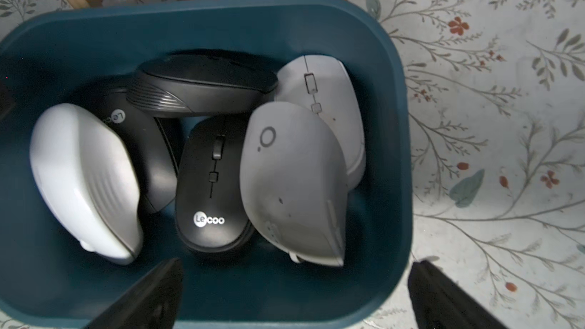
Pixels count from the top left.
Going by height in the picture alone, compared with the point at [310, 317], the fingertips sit higher.
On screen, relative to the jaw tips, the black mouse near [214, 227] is higher.
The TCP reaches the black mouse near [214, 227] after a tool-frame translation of 5.7 centimeters left, 3.3 centimeters down and 5.4 centimeters forward.
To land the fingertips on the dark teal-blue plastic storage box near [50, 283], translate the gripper 14.9 centimeters left, 5.0 centimeters down and 2.7 centimeters forward.
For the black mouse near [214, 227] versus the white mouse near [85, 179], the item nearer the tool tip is the black mouse.
